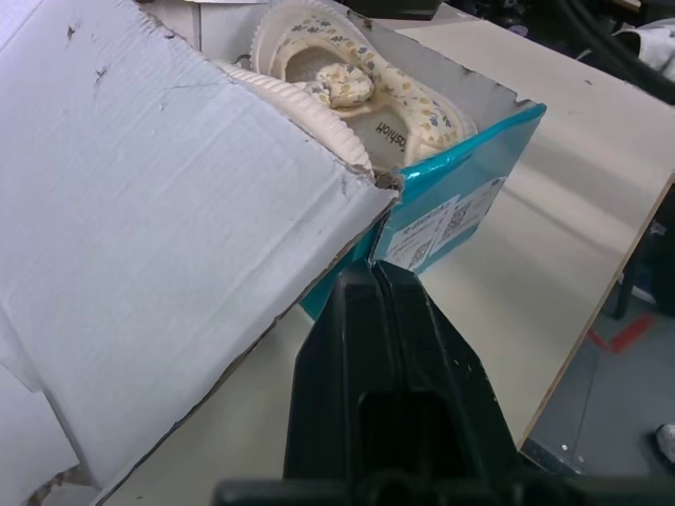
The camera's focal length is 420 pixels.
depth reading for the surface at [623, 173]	15.3 in
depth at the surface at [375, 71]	9.0 in
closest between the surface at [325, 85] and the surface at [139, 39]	the surface at [139, 39]
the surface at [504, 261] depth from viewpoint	10.0 in
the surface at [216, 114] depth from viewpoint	5.5 in
